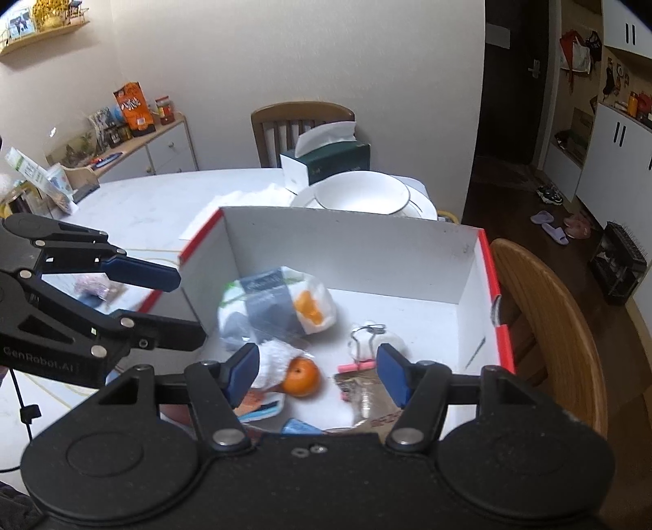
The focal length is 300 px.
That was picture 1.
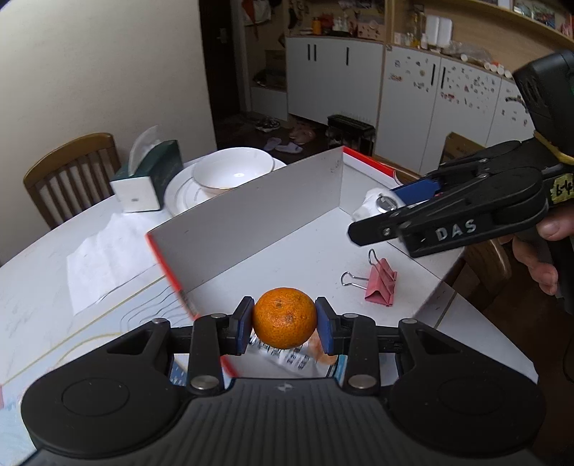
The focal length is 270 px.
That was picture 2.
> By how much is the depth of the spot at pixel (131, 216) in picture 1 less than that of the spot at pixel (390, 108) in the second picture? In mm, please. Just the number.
1073
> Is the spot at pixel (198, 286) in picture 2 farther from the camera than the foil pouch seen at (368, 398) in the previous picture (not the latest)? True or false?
True
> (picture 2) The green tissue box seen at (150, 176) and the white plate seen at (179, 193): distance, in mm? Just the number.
62
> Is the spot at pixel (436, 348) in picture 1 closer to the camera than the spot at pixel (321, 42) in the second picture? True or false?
True
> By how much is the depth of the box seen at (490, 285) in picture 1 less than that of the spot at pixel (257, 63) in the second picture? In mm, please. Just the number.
2191
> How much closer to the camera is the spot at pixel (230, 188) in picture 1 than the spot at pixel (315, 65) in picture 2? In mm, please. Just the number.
1299
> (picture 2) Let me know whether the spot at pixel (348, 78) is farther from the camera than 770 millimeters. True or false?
True
